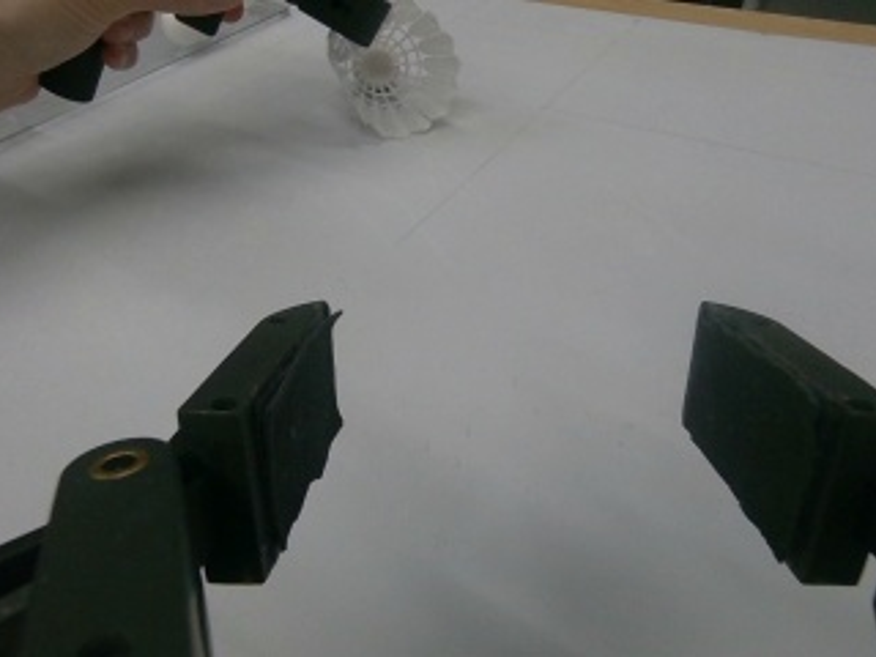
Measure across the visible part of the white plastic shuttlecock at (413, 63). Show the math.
Physical size ≈ 5.7 cm
Endpoints: (347, 97), (452, 44)
Size in the image = √((452 - 347)² + (97 - 44)²) = 118 px
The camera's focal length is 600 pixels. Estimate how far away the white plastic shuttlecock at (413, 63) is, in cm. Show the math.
Distance = focal length · physical size / size in the image = 600 · 5.7 / 118 = 29.0 cm
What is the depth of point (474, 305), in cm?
20.9
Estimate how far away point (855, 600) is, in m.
0.13
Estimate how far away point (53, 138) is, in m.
0.32
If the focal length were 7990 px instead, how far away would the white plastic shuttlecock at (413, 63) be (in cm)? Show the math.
Distance = focal length · physical size / size in the image = 7990 · 5.7 / 118 = 386.0 cm
